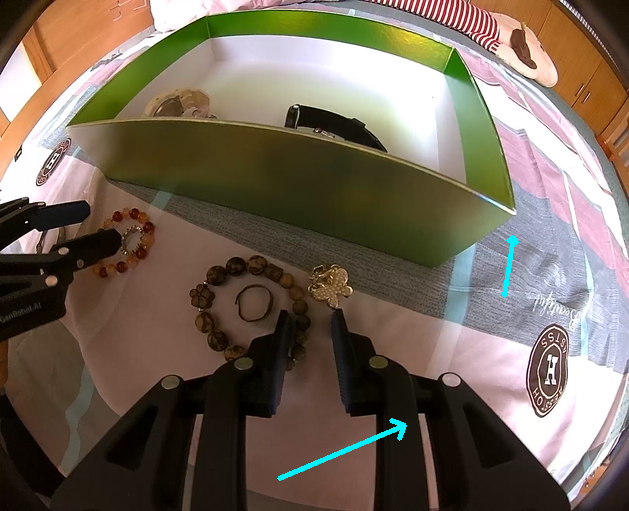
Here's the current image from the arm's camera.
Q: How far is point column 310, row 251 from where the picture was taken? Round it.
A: About 14 cm.
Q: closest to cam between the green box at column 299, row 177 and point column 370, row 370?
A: Point column 370, row 370.
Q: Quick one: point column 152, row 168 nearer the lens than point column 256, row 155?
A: No.
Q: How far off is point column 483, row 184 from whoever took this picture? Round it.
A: About 9 cm.
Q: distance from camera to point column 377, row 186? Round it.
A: About 9 cm.
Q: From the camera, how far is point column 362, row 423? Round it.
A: About 11 cm.
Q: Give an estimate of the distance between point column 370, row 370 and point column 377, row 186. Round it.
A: About 7 cm.
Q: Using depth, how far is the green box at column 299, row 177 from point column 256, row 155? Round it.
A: About 2 cm.
